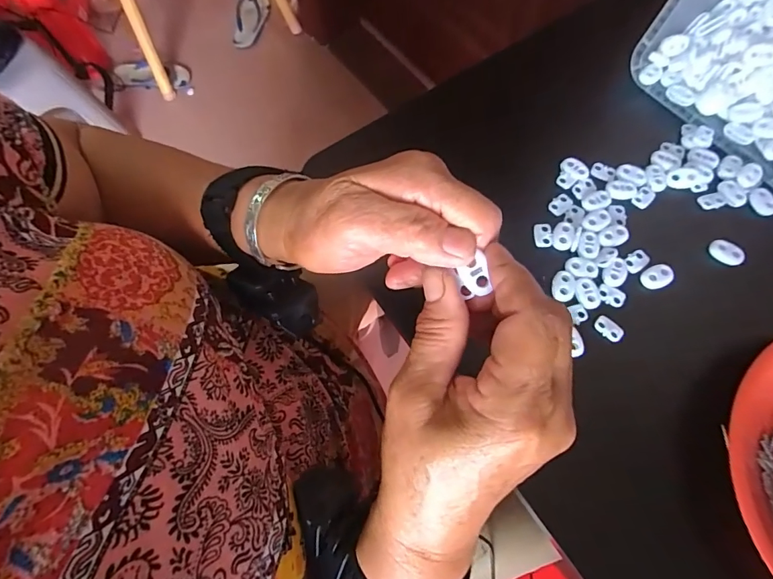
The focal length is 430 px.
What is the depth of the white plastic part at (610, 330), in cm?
29.8
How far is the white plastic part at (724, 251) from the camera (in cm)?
31.4
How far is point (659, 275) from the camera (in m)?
0.304
